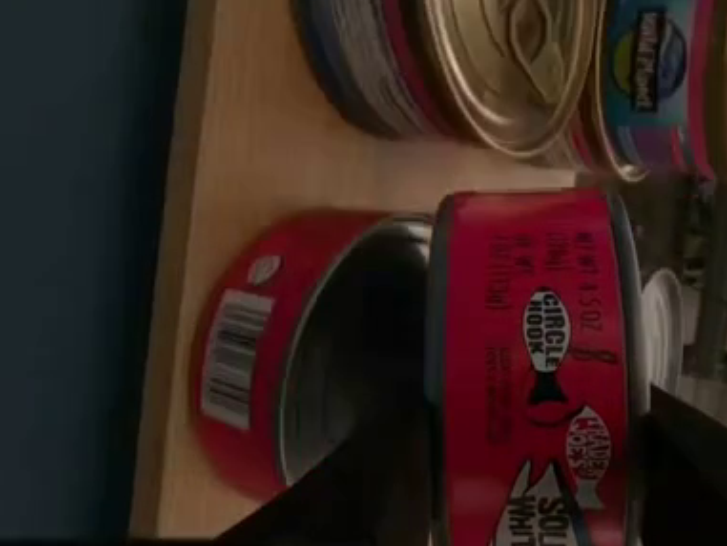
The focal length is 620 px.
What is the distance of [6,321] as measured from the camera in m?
0.163

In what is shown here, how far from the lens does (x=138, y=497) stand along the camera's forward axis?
152 mm

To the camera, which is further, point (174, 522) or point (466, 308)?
point (174, 522)

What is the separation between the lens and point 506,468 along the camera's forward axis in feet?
0.278

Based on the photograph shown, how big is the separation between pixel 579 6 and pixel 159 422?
0.158 metres

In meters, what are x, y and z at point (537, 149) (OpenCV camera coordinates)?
(0.049, -0.035, 0.171)

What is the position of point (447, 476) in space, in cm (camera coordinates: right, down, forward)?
(1.2, 2.9, 8.7)

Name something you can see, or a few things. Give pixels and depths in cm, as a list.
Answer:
- red-sided tin (537,390): 8.4 cm

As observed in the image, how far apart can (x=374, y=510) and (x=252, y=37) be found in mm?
125

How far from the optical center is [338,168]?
178 mm

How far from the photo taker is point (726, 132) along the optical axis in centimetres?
18.2

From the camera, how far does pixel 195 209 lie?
0.149 m

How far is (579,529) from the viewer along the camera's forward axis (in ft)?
0.275

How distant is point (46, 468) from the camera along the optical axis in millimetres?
172

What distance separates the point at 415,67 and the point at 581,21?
0.223ft

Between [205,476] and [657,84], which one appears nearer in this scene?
[205,476]

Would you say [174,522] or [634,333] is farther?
[174,522]
